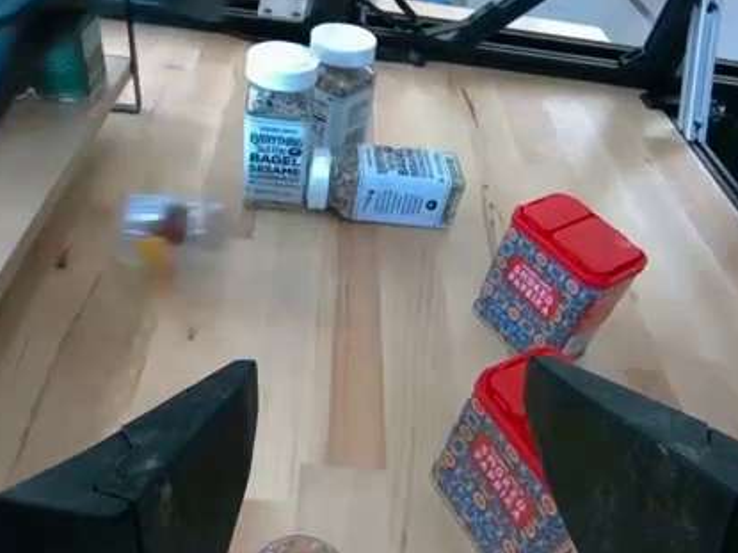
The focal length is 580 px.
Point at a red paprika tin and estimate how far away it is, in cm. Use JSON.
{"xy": [568, 265], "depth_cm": 29.6}
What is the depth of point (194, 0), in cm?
19.7
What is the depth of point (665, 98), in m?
0.623
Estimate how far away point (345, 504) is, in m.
0.274
